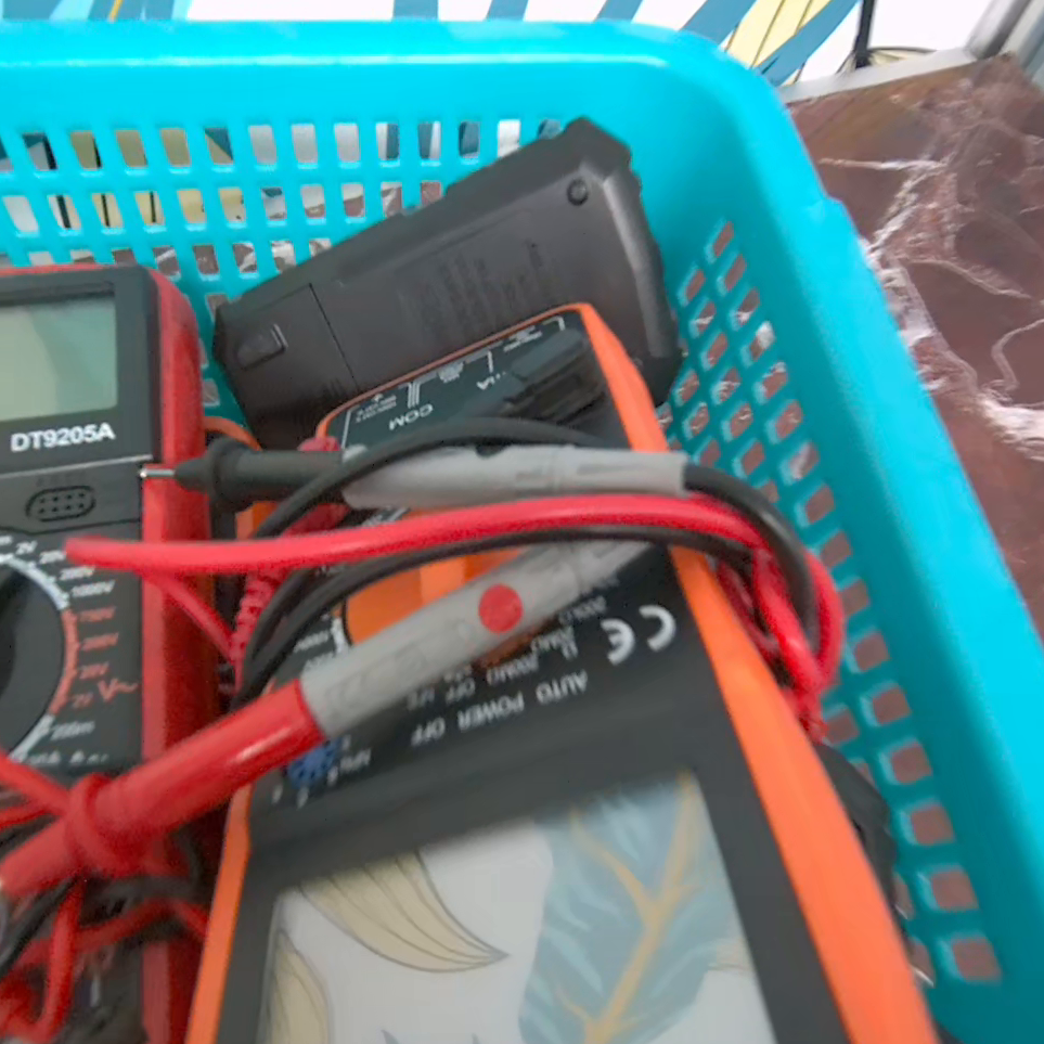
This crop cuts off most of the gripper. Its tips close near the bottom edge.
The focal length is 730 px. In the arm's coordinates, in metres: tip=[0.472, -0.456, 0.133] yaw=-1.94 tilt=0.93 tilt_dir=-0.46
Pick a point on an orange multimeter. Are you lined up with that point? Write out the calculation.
Orange multimeter: pixel (530, 866)
Going straight down, the gripper lands at: (499, 1025)
Offset right in the picture ≈ 0.001 m
Offset up in the picture ≈ 0.016 m
Picture right, in the arm's axes = (cos(yaw), sin(yaw)) = (cos(-1.94), sin(-1.94)) = (-0.361, -0.933)
Picture up, in the arm's axes = (-sin(yaw), cos(yaw)) = (0.933, -0.361)
Move = offset right × picture right + offset up × picture up = 0.001 × (-0.361, -0.933) + 0.016 × (0.933, -0.361) = (0.015, -0.007) m
Target = tip + move = (0.472, -0.456) + (0.015, -0.007) = (0.487, -0.463) m
Distance to move = √(0.015² + (-0.007)²) = 0.017 m
Lined up (within 0.02 m)? 0.017 < 0.02, so yes
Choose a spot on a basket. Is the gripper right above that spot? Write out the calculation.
Basket: pixel (979, 529)
Going straight down, the gripper lands at: (499, 1025)
Offset right in the picture ≈ 0.092 m
Offset up in the picture ≈ 0.076 m
Picture right, in the arm's axes = (cos(yaw), sin(yaw)) = (cos(-1.94), sin(-1.94)) = (-0.361, -0.933)
Picture up, in the arm's axes = (-sin(yaw), cos(yaw)) = (0.933, -0.361)
Move = offset right × picture right + offset up × picture up = 0.092 × (-0.361, -0.933) + 0.076 × (0.933, -0.361) = (0.038, -0.113) m
Target = tip + move = (0.472, -0.456) + (0.038, -0.113) = (0.510, -0.569) m
Distance to move = √(0.038² + (-0.113)²) = 0.119 m
Lined up (within 0.02 m)? 0.119 ≥ 0.02, so no
